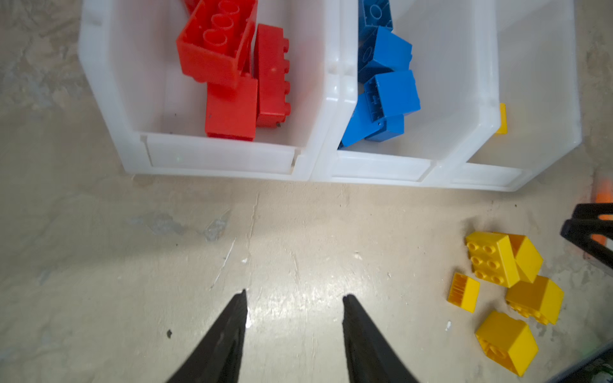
Input: Scanning the image left to right, which of the blue brick at (x=384, y=53) or the small yellow lego at (x=505, y=338) would the arm reach last? Format: JSON
Output: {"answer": "the small yellow lego"}
Input: With the camera looking straight north, which compass direction, east or west, leads from the blue brick at (x=384, y=53) toward the small yellow lego at (x=505, y=338)? Format: JSON
Output: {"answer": "east"}
